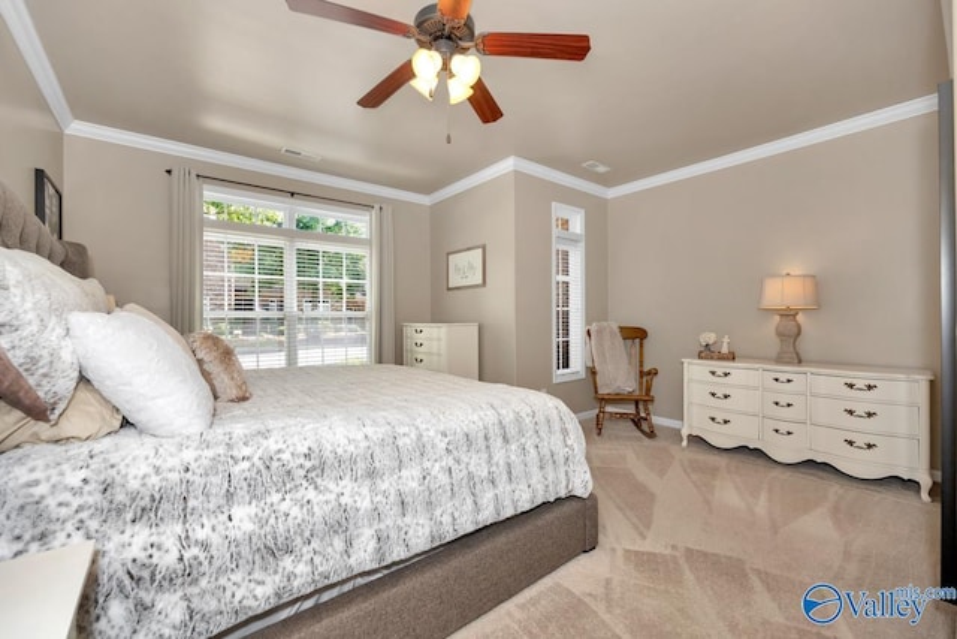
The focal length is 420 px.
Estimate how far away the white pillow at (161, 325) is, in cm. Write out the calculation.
Opposite edges: (114, 309), (194, 356)
Actual size ~ 39.8 cm
Size in the image = sqrt((194 - 114)**2 + (356 - 309)**2) = 93 px
Depth = focal length * actual size / size in the image = 420 * 39.8 / 93 = 179.7 cm
